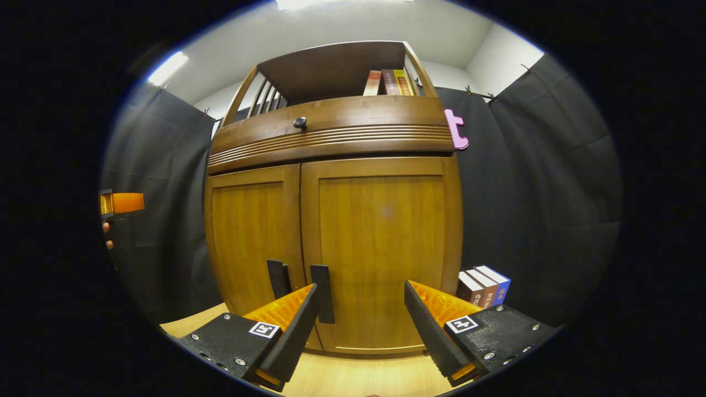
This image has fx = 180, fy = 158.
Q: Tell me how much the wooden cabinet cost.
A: Can't tell from the photo.
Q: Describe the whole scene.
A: A wooden cabinet with two doors and a drawer stands in front of black curtains, with a few books on its top shelf and more books beside it on the right. A pink letter-shaped object is next to the cabinet, and two black and orange gripper fingers reach in from the bottom. The view is through a round fisheye lens with dark edges.
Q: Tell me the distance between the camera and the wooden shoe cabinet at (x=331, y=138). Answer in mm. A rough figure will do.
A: 304
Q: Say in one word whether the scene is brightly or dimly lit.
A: Brightly
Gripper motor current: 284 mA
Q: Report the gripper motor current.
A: 284 mA
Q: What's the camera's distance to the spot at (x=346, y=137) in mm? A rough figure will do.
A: 301
